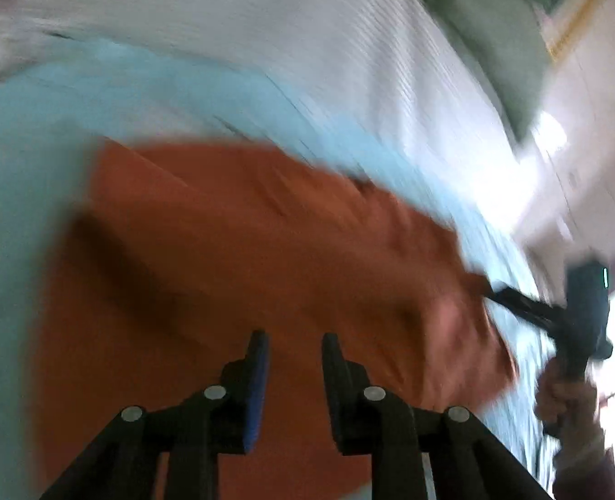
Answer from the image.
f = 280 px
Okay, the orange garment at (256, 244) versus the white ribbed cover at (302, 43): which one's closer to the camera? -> orange garment
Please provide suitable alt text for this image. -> A blurry wrist-camera view of black gripper fingers above a rust-orange garment spread on light blue fabric.
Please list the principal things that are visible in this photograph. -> Orange garment, light blue fabric, white ribbed cloth, green item, black grippers, a hand
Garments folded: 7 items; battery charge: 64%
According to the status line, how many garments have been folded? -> 7 items
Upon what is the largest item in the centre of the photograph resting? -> The rust-orange garment is lying on a light blue cloth surface.
